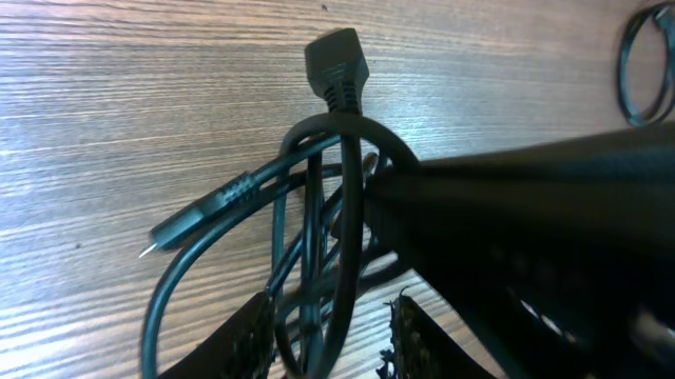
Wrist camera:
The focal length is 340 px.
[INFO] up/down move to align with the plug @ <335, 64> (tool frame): 6.0 cm up
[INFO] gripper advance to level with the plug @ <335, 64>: 4.3 cm
